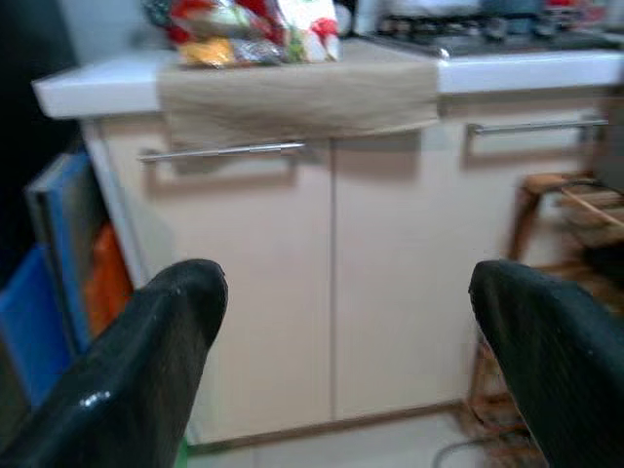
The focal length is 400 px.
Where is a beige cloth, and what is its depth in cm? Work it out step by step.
Pixel: (380, 92)
Edges: (162, 106), (437, 80)
Size in the image = sqrt((437 - 162)^2 + (106 - 80)^2) = 276 px
Physical size: about 33.9 cm
Distance from the camera = focal length * physical size / size in the image = 400 * 33.9 / 276 = 49.1 cm
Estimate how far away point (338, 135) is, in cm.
51.5
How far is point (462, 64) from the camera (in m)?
0.509
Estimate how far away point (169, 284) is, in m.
0.079
